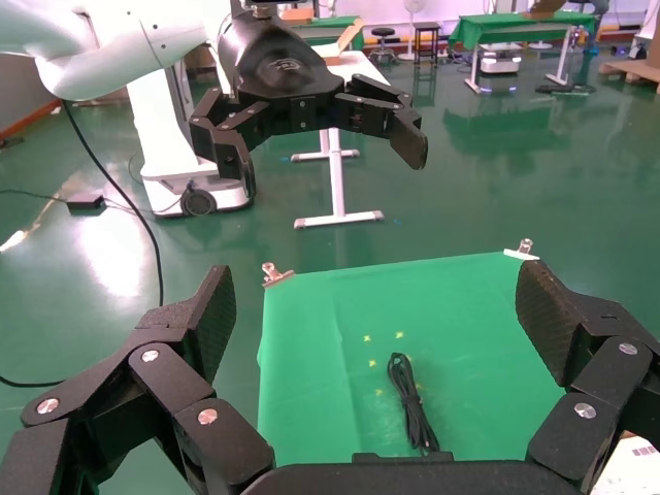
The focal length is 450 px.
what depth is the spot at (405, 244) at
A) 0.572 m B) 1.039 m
B

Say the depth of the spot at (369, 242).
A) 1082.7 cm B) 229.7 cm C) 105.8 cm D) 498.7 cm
C

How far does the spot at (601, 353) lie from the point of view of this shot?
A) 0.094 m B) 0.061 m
A

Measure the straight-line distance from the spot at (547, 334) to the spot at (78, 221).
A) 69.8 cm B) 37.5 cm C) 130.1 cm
C

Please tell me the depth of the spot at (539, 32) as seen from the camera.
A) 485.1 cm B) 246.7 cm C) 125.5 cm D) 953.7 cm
B

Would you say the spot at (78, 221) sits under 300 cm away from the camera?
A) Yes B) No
A

